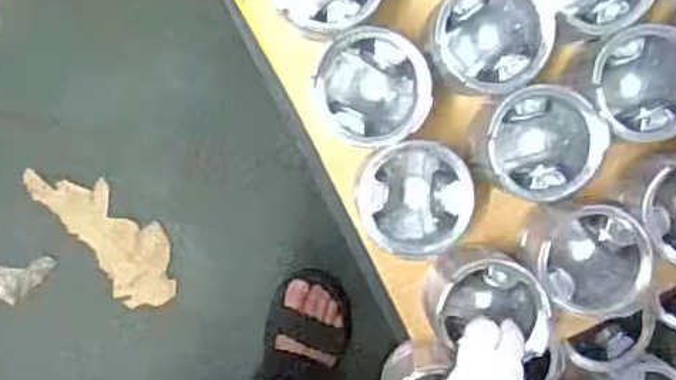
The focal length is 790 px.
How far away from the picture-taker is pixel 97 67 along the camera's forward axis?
3.660 feet

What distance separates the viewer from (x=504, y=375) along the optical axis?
56.3 cm

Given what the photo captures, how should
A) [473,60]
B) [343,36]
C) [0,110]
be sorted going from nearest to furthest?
[343,36] < [473,60] < [0,110]

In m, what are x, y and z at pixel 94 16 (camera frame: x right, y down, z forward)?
(-0.333, -0.236, 1.100)

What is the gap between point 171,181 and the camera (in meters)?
1.140

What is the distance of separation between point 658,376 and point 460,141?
1.000 ft

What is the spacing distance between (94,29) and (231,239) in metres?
0.348

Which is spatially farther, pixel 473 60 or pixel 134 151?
pixel 134 151

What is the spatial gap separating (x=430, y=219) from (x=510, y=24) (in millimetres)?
163

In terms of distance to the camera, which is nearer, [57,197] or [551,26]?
[551,26]

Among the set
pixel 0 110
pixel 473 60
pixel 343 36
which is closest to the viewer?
pixel 343 36

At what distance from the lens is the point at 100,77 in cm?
111.8

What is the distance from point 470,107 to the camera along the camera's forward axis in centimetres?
64.5

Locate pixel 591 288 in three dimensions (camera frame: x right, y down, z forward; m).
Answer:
(0.201, 0.078, 0.624)

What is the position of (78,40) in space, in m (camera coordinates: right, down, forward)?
(-0.356, -0.205, 1.105)

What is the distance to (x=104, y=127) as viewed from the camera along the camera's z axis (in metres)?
1.132

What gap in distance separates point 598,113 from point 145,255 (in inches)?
29.80

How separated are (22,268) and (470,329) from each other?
0.786 metres

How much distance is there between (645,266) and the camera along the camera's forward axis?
582 millimetres

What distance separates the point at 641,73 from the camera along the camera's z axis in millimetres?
627

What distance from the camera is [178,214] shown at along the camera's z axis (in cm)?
114.7

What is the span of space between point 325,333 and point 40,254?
42.6 cm
